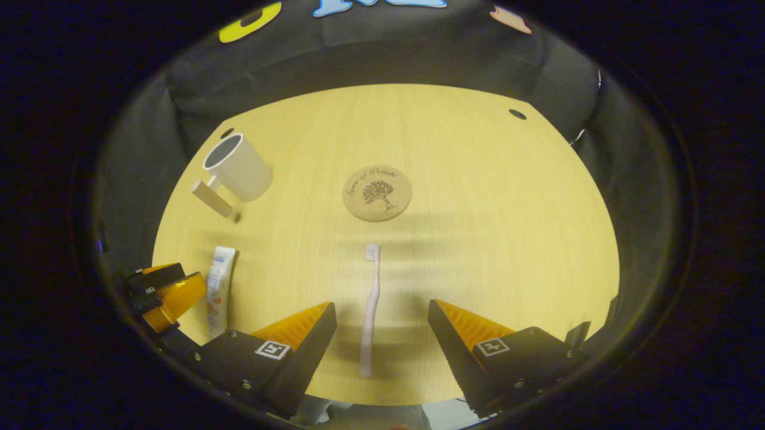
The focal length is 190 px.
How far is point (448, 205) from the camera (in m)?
0.249
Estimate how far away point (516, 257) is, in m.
0.208
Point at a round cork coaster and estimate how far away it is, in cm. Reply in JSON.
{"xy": [378, 187], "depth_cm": 26.3}
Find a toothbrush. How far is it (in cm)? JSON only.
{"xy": [373, 248], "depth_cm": 22.8}
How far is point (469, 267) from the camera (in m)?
0.209
